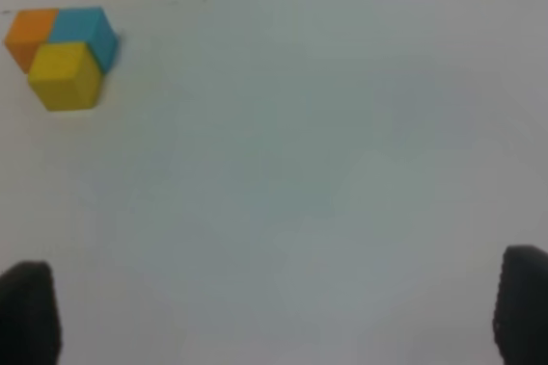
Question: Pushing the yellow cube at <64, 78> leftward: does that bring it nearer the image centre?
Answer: No

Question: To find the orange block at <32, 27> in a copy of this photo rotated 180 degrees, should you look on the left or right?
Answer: Right

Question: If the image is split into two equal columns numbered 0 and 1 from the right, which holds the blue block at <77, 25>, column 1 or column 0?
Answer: Column 1

